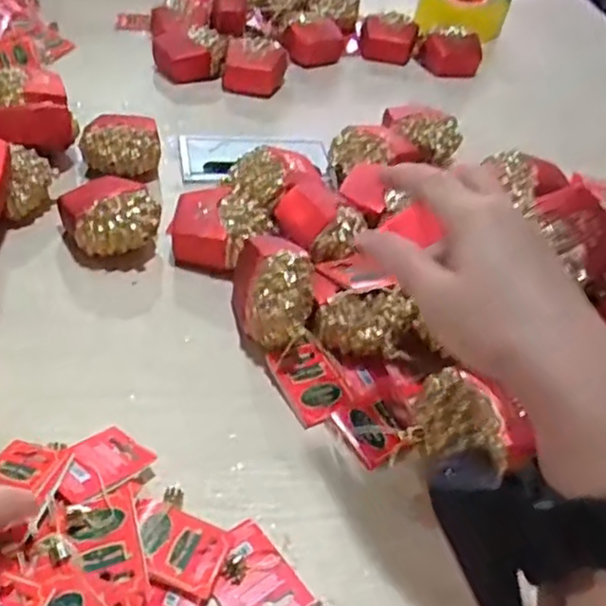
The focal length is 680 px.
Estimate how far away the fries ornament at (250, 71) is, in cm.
79.2
